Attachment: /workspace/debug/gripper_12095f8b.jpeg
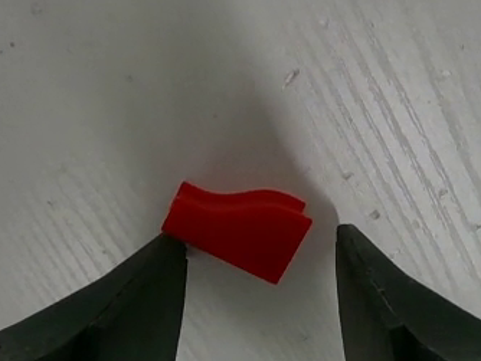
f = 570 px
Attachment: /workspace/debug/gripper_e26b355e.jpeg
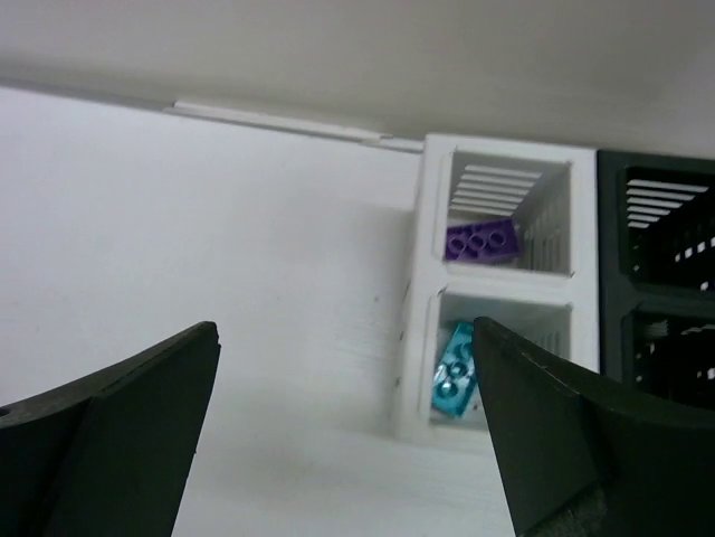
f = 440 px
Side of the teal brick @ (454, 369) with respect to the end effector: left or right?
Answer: Right.
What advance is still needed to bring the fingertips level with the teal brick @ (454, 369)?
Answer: 0.073 m.
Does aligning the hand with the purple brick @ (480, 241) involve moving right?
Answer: Yes.
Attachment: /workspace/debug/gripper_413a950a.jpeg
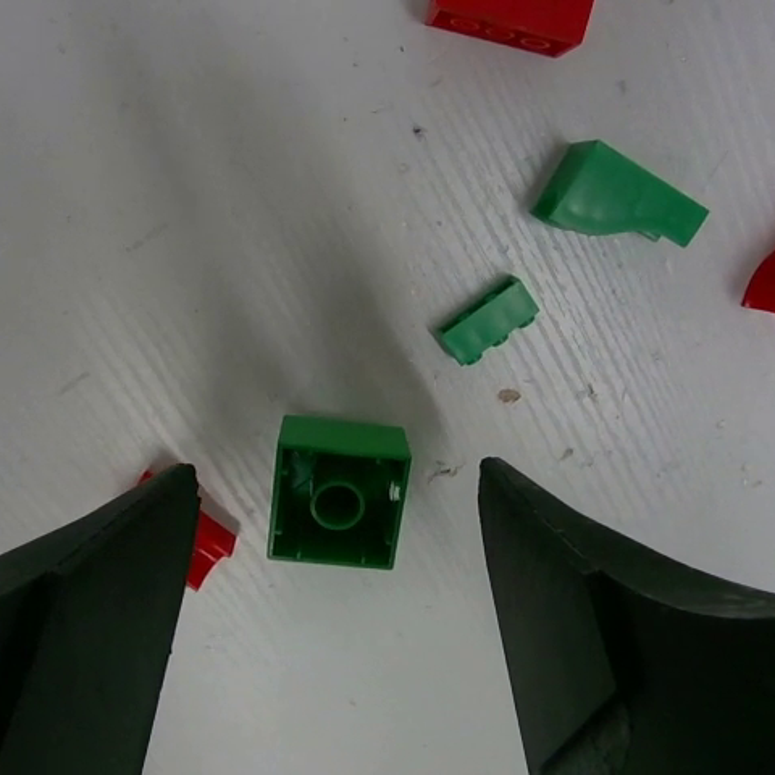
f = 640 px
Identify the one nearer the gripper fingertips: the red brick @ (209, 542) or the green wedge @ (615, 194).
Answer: The red brick.
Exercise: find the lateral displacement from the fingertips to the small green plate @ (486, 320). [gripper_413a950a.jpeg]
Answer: 0.037 m to the right.
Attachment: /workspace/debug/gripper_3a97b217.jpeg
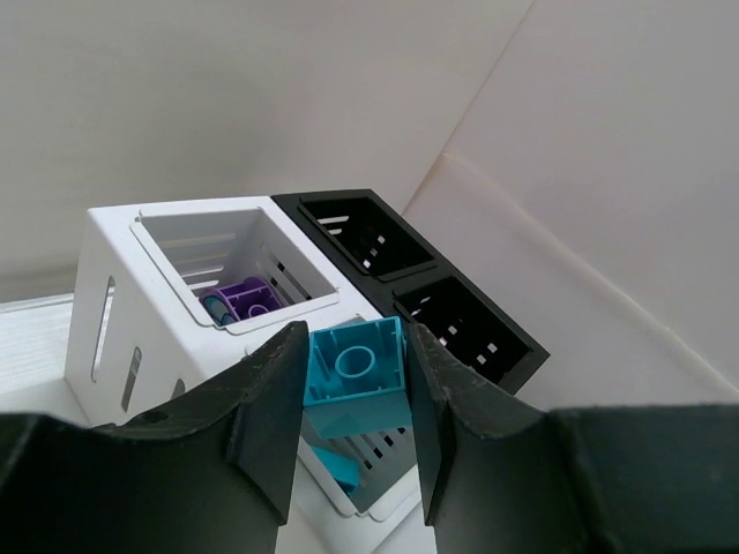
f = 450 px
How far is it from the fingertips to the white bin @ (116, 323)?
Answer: 0.127 m.
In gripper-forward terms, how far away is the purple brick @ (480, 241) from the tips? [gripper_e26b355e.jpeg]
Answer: 0.163 m.
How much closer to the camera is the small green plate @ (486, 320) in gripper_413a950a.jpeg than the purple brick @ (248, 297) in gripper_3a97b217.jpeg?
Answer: 0.105 m.
